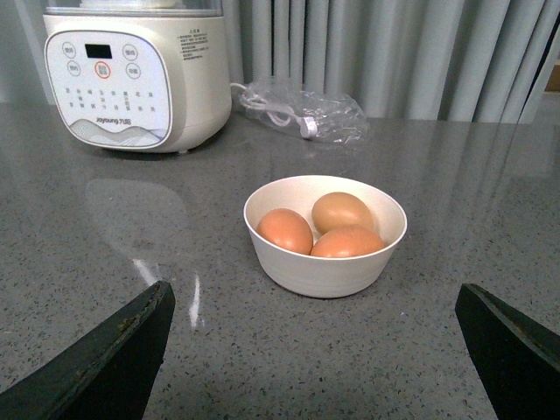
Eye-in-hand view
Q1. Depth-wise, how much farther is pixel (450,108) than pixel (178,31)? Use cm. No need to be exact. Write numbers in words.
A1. Twenty-eight centimetres

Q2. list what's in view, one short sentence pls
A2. A bowl of brown eggs, a white kitchen appliance, a clear plastic bag, a white plug and cord, a grey speckled countertop, a pale curtain and dark gripper fingers.

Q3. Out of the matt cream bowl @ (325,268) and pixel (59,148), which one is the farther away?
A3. Pixel (59,148)

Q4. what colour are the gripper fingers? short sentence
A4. The gripper fingers are black.

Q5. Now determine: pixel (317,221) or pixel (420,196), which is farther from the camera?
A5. Pixel (420,196)

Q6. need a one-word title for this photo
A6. Eggs

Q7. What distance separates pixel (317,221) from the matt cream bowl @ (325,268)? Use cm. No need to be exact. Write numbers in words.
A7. Eight centimetres

